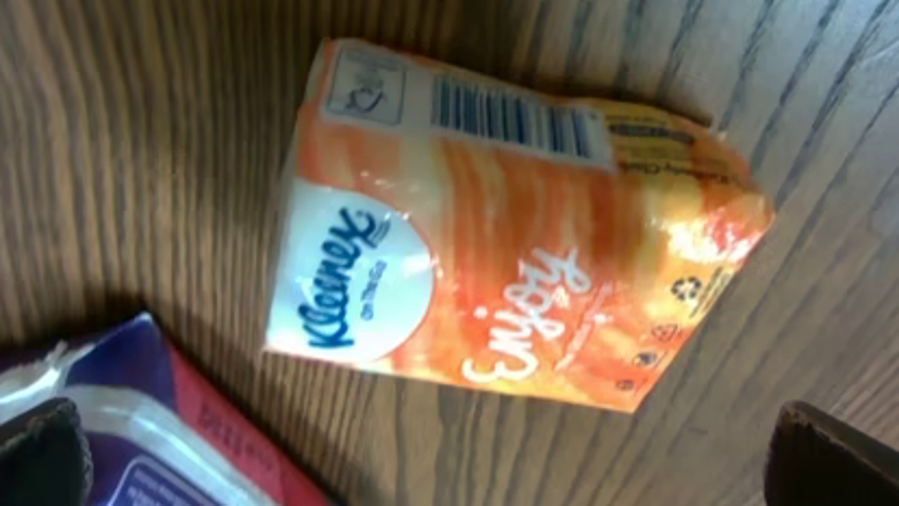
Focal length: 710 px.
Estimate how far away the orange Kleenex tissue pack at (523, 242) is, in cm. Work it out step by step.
Actual size ≈ 6.9 cm
Opposite edges: (285, 188), (721, 288)
Apparent size = sqrt((721 - 285)^2 + (288 - 188)^2) = 447 px
Distance = focal length * actual size / apparent size = 710 * 6.9 / 447 = 11.0 cm
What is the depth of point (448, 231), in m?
0.104
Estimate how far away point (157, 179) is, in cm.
14.1
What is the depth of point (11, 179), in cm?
14.2
